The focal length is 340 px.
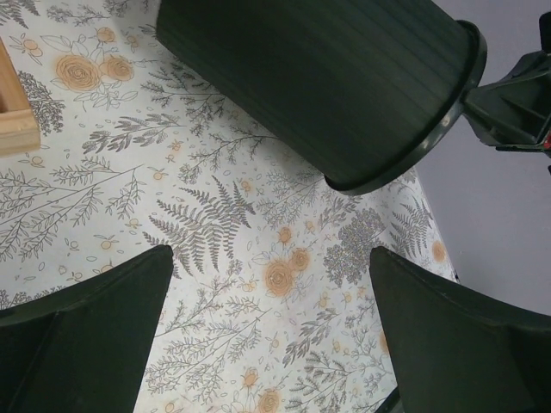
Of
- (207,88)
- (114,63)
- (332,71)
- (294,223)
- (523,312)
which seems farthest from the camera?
(294,223)

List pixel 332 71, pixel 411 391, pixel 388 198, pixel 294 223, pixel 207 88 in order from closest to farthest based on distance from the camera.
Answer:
pixel 411 391
pixel 332 71
pixel 207 88
pixel 294 223
pixel 388 198

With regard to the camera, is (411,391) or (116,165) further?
(116,165)

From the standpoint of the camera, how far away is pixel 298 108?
31.7cm

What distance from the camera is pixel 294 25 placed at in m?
0.278

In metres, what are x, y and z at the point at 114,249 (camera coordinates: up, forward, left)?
(-0.038, 0.322, 0.158)

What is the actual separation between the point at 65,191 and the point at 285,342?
0.291 metres

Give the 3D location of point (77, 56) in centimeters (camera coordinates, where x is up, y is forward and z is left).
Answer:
(15.8, 33.7, 20.4)

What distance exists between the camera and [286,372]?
1.313 ft

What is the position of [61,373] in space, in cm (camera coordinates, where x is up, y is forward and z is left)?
(-3.6, 7.4, 4.8)

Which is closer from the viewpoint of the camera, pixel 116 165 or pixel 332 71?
pixel 332 71

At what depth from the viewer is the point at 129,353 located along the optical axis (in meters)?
0.108

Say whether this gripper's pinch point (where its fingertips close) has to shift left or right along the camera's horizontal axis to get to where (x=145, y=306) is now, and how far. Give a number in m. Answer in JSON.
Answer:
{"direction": "left", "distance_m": 0.044}

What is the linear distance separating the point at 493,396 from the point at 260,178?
380 mm

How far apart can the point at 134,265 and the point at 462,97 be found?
1.010 ft

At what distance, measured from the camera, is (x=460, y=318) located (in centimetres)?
7.8

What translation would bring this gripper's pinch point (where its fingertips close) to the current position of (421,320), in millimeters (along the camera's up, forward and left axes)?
(-14, -50, -47)

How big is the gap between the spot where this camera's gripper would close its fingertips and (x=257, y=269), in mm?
263

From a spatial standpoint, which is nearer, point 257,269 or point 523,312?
point 523,312

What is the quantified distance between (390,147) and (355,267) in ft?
0.761

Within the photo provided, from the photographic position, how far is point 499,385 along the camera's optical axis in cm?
6.5

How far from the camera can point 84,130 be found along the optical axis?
328 millimetres

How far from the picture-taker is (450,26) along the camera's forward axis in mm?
302

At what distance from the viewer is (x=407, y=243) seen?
0.581 meters

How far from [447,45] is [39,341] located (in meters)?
0.350

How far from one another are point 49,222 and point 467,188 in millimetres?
672

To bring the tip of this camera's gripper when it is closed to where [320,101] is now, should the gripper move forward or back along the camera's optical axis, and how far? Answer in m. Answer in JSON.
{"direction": "forward", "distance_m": 0.156}
